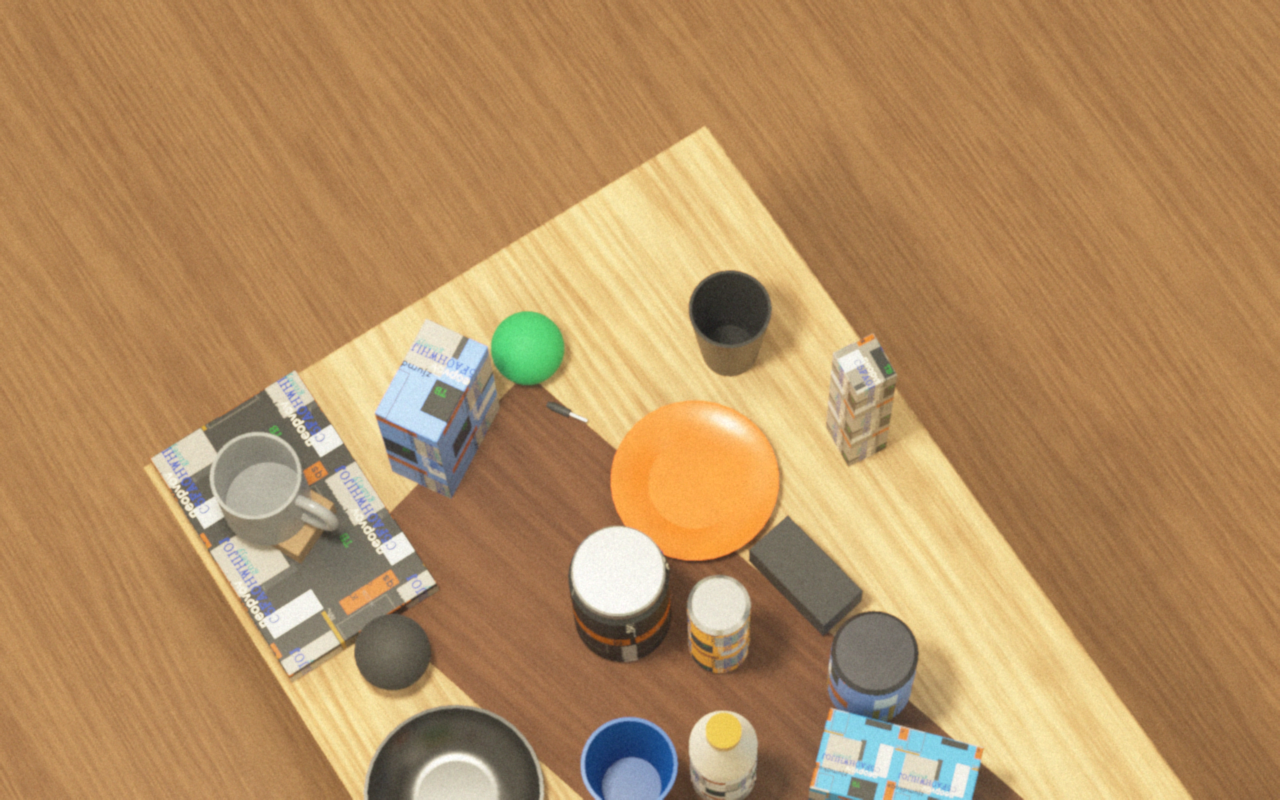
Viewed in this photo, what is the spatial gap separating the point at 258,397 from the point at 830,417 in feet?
1.68

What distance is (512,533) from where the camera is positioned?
2.89 m

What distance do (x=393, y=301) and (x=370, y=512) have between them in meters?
0.81

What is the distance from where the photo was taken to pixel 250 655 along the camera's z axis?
11.579 ft

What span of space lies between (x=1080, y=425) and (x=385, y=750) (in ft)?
3.59

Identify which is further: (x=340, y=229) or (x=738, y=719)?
(x=340, y=229)

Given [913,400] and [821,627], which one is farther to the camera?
[913,400]

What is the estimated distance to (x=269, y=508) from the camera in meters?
2.85

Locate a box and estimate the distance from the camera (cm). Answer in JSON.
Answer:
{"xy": [805, 575], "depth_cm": 283.8}

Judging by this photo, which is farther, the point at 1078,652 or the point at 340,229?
the point at 340,229

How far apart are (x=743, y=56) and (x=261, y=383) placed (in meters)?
0.67

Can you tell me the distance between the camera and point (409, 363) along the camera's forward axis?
9.111ft

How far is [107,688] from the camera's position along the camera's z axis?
3.52 meters

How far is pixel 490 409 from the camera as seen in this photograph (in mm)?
2899

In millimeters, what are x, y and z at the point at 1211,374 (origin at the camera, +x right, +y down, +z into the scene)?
(635, -28, 3611)

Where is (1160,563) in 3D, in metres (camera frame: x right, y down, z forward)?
(0.567, 0.178, 3.540)

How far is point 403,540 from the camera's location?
2.87 meters

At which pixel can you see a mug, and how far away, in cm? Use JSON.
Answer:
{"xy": [265, 490], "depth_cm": 285.7}

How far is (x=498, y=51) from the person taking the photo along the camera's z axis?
376.1cm
